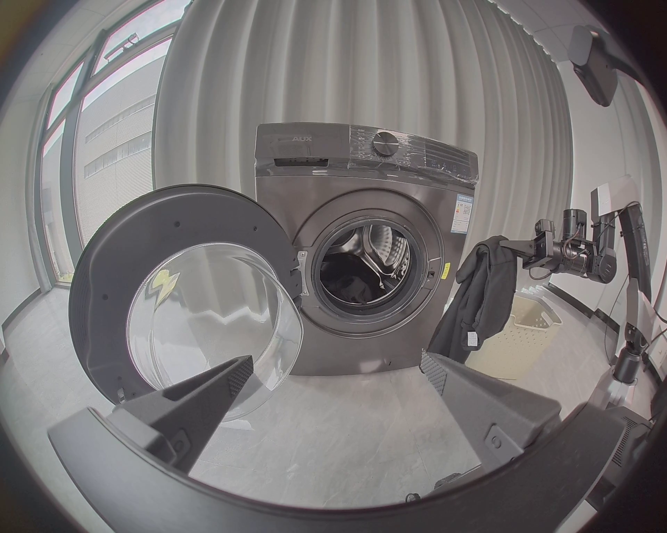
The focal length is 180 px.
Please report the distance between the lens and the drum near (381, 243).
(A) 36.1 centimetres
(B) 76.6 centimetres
B

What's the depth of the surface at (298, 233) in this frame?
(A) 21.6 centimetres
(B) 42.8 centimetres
B

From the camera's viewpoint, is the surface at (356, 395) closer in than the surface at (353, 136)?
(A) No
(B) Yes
A

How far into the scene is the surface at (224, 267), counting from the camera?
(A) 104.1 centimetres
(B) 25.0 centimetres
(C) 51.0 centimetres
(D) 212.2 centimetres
B

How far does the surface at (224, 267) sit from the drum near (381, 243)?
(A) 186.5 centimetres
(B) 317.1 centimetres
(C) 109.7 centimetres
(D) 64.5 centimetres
D

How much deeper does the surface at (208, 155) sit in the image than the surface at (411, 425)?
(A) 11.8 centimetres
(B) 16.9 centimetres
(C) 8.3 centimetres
B

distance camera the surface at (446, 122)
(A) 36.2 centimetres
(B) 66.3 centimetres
B

